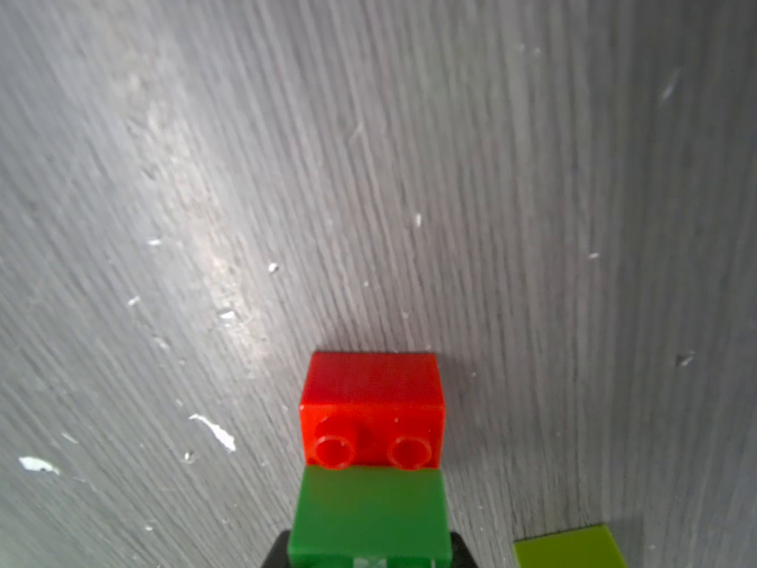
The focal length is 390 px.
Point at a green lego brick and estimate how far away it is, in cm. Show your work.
Position in the image: (371, 539)
Endpoints: (289, 553), (450, 560)
Size in pixels = sqrt((450 - 289)**2 + (560 - 553)**2) = 161 px
Real size ~ 3.2 cm
Depth = focal length * real size / size in pixels = 390 * 3.2 / 161 = 7.8 cm
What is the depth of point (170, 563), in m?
0.146
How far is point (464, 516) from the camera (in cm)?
13.1
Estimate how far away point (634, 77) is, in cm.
7.0
